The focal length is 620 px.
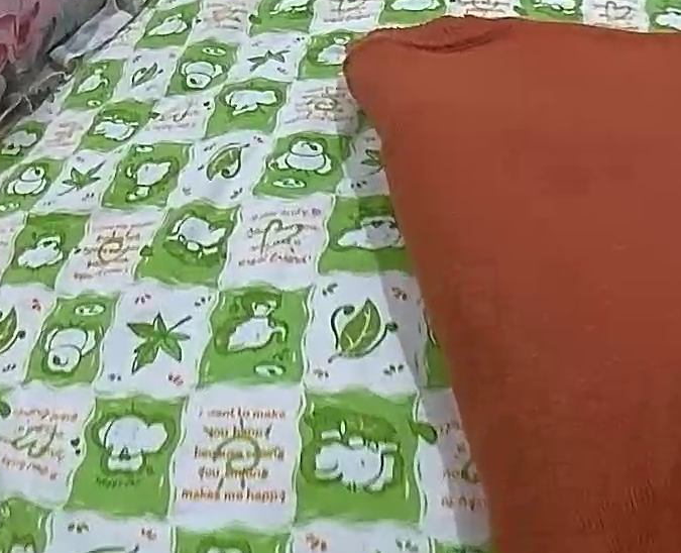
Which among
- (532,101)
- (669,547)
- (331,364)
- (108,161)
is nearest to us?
(669,547)

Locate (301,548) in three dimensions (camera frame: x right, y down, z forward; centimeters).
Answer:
(-1.3, 7.7, 16.8)

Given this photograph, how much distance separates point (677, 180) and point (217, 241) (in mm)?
183

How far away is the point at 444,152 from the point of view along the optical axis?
22.3cm

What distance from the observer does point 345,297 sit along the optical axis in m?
0.231

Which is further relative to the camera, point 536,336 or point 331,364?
point 331,364

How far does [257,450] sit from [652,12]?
34.0 cm

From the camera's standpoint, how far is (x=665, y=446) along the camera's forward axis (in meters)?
0.138

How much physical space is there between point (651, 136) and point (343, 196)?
0.129 m

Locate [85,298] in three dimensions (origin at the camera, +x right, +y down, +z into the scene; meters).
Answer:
(-0.110, 0.004, 0.253)

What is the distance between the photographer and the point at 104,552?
0.572 feet

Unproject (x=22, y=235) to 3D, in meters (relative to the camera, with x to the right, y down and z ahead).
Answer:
(-0.161, -0.028, 0.288)

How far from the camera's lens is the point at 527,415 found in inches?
6.01

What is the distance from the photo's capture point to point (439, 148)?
0.738 ft

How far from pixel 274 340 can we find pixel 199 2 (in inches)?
11.14

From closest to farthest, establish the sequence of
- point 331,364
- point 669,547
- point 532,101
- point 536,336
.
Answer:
point 669,547, point 536,336, point 331,364, point 532,101

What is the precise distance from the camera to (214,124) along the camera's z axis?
31.9cm

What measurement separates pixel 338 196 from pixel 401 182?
0.173ft

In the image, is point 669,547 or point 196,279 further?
point 196,279

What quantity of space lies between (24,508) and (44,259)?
0.407ft

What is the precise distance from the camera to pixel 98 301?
251 mm

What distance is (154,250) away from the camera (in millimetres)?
264

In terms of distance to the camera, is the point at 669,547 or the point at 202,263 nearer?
the point at 669,547
